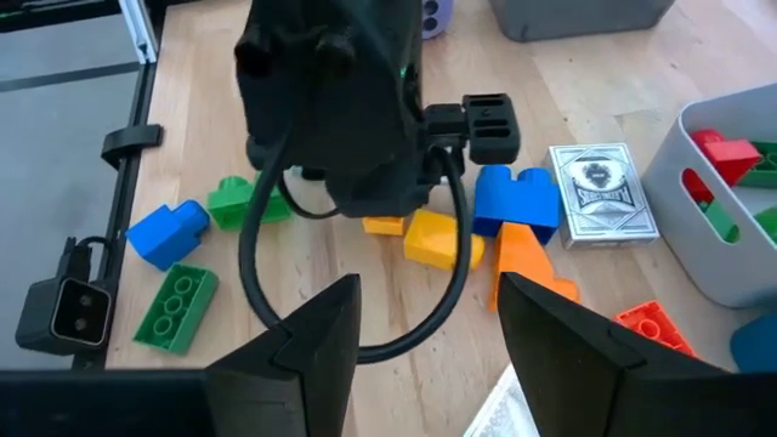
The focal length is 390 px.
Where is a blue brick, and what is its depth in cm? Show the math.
Position in the image: (163, 236)
Endpoints: (156, 210), (187, 254)
Size in pixels = √((187 − 156)² + (254 − 210)²) = 54 px
Real size ≈ 4.3 cm
Depth = focal length × real size ÷ size in pixels = 390 × 4.3 ÷ 54 = 31.1 cm
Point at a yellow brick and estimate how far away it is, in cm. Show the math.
Position in the image: (379, 226)
Endpoints: (364, 226), (402, 226)
Size in pixels = 402 − 364 = 38 px
Real size ≈ 3.1 cm
Depth = focal length × real size ÷ size in pixels = 390 × 3.1 ÷ 38 = 31.8 cm
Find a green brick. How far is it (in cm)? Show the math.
Position in the image: (165, 333)
Endpoints: (158, 349), (196, 268)
Size in pixels = √((196 − 158)² + (349 − 268)²) = 89 px
Real size ≈ 6.3 cm
Depth = focal length × real size ÷ size in pixels = 390 × 6.3 ÷ 89 = 27.6 cm
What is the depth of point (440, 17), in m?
0.418
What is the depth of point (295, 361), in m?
0.060
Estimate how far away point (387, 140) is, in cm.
14.8
